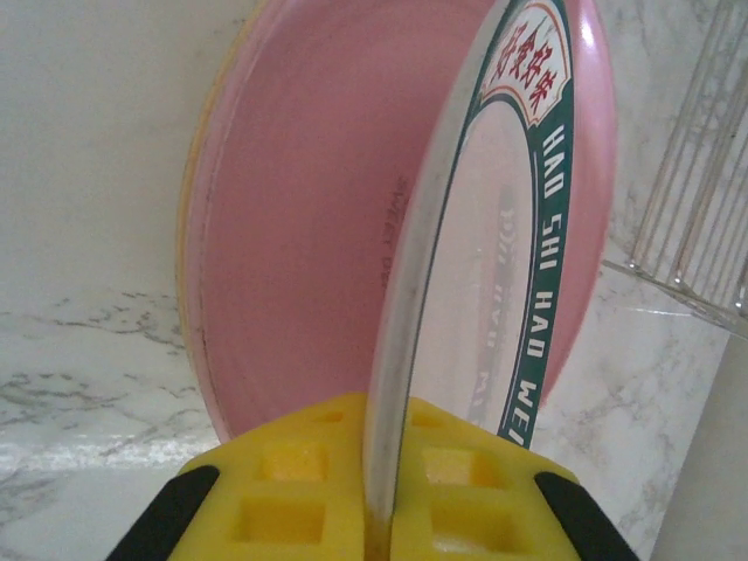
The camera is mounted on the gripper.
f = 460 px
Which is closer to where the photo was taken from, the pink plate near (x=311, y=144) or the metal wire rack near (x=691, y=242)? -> The pink plate is in front.
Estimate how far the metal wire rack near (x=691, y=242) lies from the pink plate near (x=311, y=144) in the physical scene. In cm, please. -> Close to 38.9 cm.
